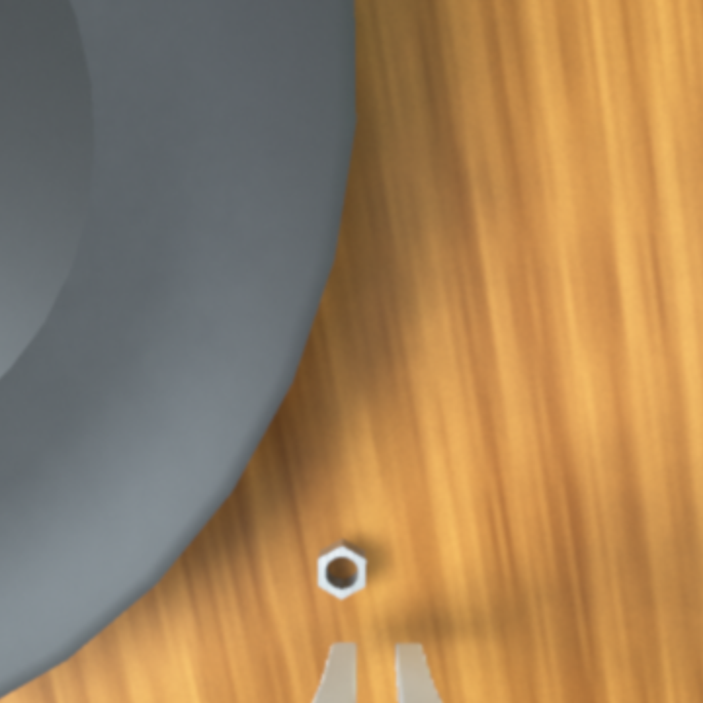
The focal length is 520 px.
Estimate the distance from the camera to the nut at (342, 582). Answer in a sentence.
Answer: It's about 105 mm away.
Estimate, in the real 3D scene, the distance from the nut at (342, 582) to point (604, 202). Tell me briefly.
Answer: About 94 mm, straight-line.
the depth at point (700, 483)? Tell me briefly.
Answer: Looks like 106 mm.
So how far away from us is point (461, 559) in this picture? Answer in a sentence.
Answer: Its depth is about 107 mm.
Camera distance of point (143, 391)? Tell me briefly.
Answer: About 94 mm.
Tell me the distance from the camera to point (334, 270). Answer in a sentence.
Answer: The camera is 108 mm from point (334, 270).
